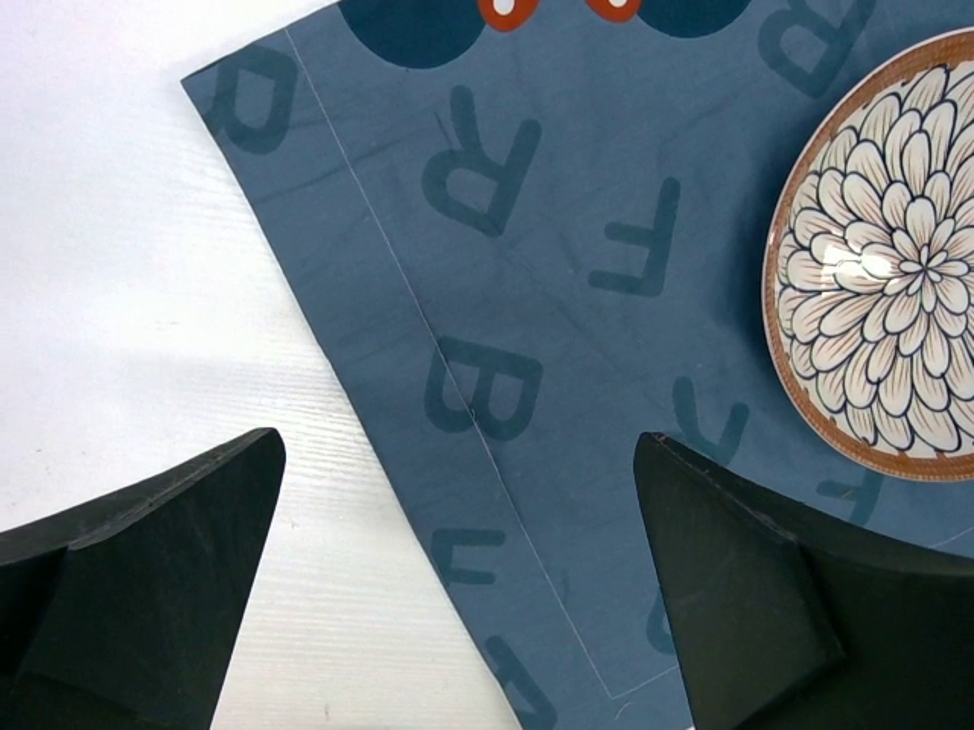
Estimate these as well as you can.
In a straight line, how far is the patterned plate @ (871, 242) from the fingertips? Answer in inches. Answer in JSON.
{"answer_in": 10.1}
how far from the dark blue letter-printed placemat @ (515, 221) are the gripper tips right now
Answer in inches. Answer in JSON.
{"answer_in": 6.2}
